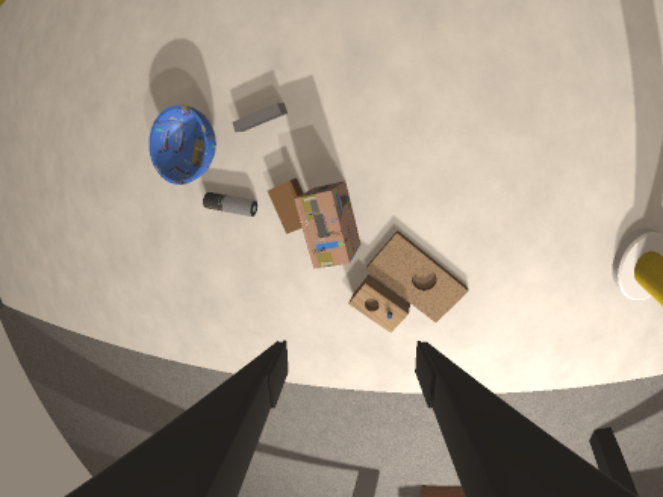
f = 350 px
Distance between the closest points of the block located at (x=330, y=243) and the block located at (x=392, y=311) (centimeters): 3.9
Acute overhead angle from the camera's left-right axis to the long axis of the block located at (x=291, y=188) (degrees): 66
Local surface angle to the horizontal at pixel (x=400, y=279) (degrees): 0
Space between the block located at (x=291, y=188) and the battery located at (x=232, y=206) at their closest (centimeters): 2.6
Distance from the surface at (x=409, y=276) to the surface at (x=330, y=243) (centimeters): 10.6
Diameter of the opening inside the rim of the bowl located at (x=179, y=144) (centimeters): 8.7
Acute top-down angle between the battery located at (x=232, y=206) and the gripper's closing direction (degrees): 7
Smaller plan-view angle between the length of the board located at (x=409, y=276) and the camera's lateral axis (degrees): 35
